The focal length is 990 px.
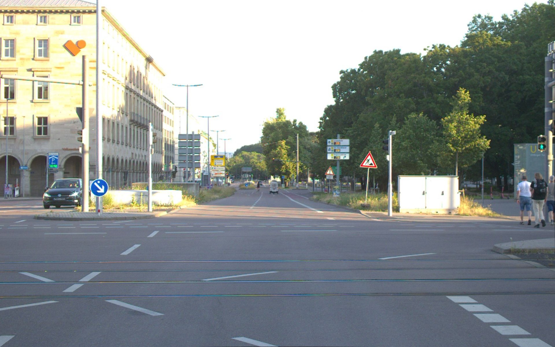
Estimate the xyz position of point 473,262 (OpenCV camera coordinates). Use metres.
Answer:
(3.25, 1.51, 16.29)

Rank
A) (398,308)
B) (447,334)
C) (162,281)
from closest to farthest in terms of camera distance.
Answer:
(447,334) < (398,308) < (162,281)

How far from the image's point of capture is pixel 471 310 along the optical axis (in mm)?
10414

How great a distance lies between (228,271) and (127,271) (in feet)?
4.91

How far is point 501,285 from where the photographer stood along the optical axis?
12896 millimetres

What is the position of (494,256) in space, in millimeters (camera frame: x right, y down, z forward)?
(3862, 1509, 17501)

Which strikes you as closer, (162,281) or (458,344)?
(458,344)

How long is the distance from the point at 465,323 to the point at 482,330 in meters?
0.36

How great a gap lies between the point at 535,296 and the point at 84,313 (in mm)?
5121

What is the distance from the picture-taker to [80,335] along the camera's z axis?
8.86m

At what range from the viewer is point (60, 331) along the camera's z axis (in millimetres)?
9087

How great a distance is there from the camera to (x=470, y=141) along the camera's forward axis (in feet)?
160

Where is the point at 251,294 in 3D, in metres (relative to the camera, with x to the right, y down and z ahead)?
(-0.29, 1.48, 11.87)

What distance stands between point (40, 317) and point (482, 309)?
15.1 ft

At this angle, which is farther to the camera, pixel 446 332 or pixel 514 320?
pixel 514 320

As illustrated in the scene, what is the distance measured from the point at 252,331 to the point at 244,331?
0.30ft

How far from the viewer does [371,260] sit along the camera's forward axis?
1649 cm

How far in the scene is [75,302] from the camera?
11.1 metres

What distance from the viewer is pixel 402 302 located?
36.7 ft

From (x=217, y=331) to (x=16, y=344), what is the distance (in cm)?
183

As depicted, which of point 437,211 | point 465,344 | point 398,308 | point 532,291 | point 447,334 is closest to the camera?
point 465,344

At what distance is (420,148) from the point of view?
192 ft
